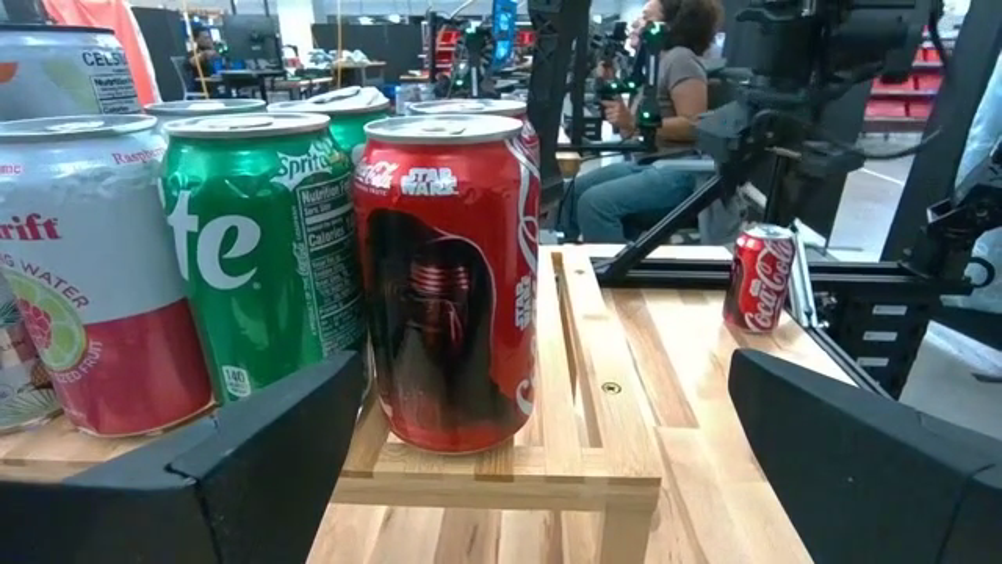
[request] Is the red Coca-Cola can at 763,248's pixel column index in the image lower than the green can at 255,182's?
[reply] no
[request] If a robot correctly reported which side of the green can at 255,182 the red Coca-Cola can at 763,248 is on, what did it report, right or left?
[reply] right
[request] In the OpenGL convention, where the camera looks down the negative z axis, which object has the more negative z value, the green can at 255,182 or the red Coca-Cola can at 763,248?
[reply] the red Coca-Cola can
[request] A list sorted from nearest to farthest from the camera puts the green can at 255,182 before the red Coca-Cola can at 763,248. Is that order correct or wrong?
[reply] correct
